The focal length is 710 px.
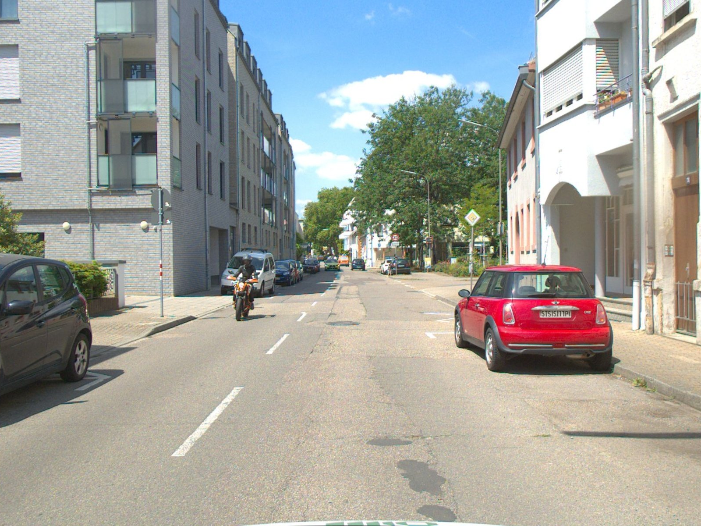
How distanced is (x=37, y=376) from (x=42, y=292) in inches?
39.1

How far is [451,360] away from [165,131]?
1941 cm

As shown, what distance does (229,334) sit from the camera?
15274 mm

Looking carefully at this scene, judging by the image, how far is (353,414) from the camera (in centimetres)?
705

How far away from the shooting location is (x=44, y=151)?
27041mm

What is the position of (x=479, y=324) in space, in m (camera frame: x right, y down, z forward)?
(1.98, 0.90, 10.91)

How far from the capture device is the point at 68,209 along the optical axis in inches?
1066

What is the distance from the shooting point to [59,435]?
21.8 feet

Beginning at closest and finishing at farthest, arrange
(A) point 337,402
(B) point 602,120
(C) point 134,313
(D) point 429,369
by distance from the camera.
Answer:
(A) point 337,402 → (D) point 429,369 → (B) point 602,120 → (C) point 134,313

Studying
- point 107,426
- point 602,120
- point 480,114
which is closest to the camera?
point 107,426

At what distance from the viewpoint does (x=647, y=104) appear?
12966mm

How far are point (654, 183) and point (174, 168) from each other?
1954 centimetres

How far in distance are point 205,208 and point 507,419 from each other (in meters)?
28.3

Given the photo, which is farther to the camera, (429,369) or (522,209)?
(522,209)

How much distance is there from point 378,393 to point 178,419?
2.31 m

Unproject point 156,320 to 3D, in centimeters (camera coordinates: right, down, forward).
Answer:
(-499, 141, 1819)

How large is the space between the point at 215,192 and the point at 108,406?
2913 cm

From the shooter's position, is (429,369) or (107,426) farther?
(429,369)

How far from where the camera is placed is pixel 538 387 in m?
8.68

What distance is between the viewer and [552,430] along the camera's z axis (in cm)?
648

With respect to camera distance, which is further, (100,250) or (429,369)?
(100,250)

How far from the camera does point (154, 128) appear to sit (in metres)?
29.1

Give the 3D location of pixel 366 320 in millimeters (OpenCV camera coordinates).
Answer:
(385, 1363, 17626)
